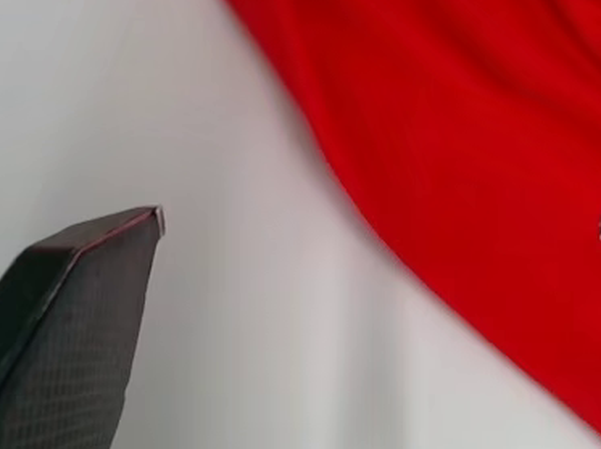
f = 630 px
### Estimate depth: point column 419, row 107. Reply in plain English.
Looks like 204 mm.

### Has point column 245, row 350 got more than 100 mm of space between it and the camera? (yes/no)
Yes

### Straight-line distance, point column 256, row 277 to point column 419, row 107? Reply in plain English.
It comes to 77 mm.

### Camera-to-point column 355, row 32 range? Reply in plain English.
Approximately 212 mm.

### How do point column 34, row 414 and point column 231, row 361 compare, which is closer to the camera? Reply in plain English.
It's point column 34, row 414.

